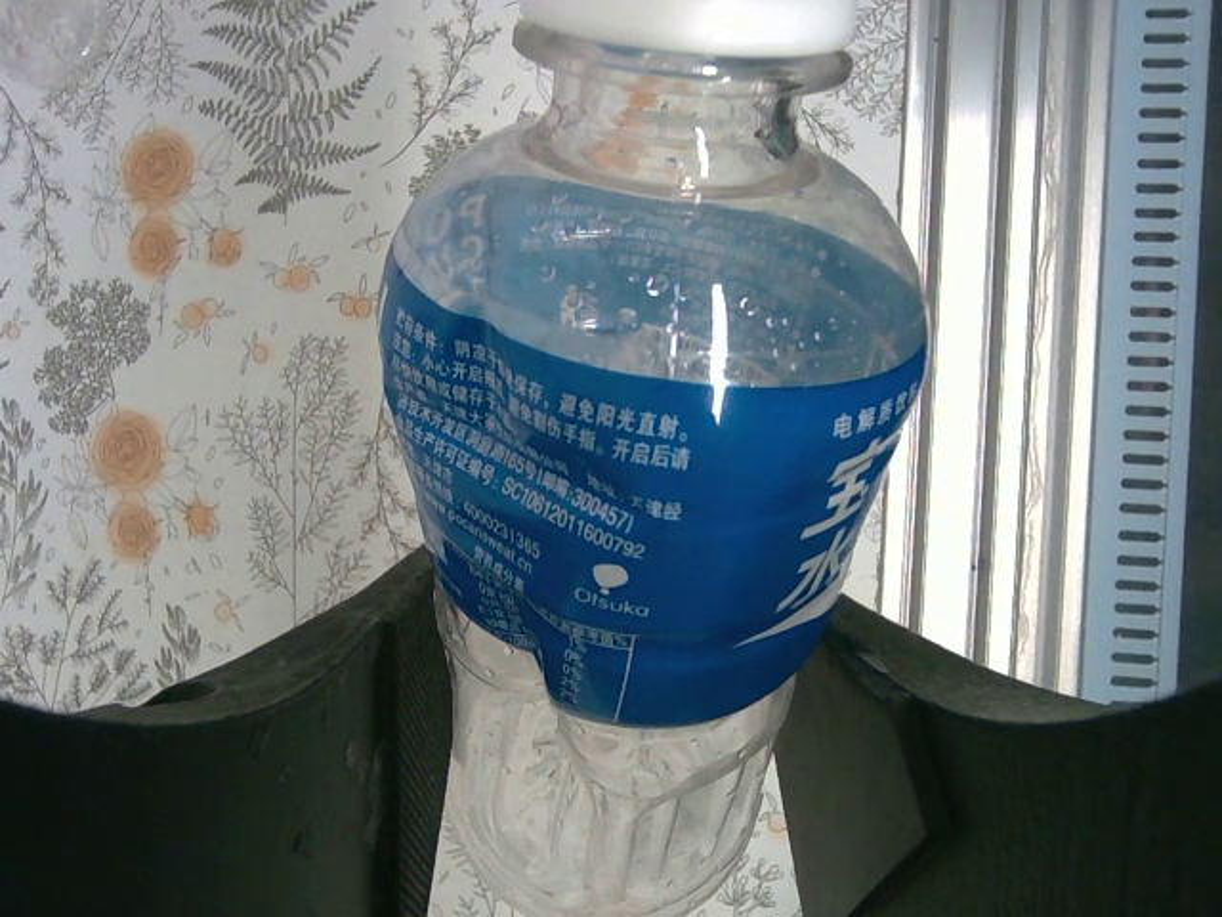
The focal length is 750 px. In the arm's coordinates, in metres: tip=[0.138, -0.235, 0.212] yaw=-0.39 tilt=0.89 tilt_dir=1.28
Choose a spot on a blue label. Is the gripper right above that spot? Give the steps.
Blue label: pixel (646, 530)
Going straight down, the gripper lands at: (610, 554)
Offset right in the picture ≈ 0.014 m
Offset up in the picture ≈ 0.011 m
Picture right, in the arm's axes = (cos(yaw), sin(yaw)) = (cos(-0.39), sin(-0.39)) = (0.925, -0.380)
Picture up, in the arm's axes = (-sin(yaw), cos(yaw)) = (0.380, 0.925)
Move = offset right * picture right + offset up * picture up = 0.014 * (0.925, -0.380) + 0.011 * (0.380, 0.925) = (0.017, 0.005) m
Target = tip + move = (0.138, -0.235) + (0.017, 0.005) = (0.155, -0.230) m
Distance to move = sqrt(0.017^2 + 0.005^2) = 0.018 m
Lined up (within 0.02 m)? 0.018 < 0.02, so yes
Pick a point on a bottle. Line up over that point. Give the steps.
Bottle: pixel (655, 333)
Going straight down, the gripper lands at: (610, 554)
Offset right in the picture ≈ 0.015 m
Offset up in the picture ≈ 0.029 m
Picture right, in the arm's axes = (cos(yaw), sin(yaw)) = (cos(-0.39), sin(-0.39)) = (0.925, -0.380)
Picture up, in the arm's axes = (-sin(yaw), cos(yaw)) = (0.380, 0.925)
Move = offset right * picture right + offset up * picture up = 0.015 * (0.925, -0.380) + 0.029 * (0.380, 0.925) = (0.025, 0.021) m
Target = tip + move = (0.138, -0.235) + (0.025, 0.021) = (0.163, -0.214) m
Distance to move = sqrt(0.025^2 + 0.021^2) = 0.033 m
Lined up already (within 0.02 m)? 0.033 >= 0.02, so no
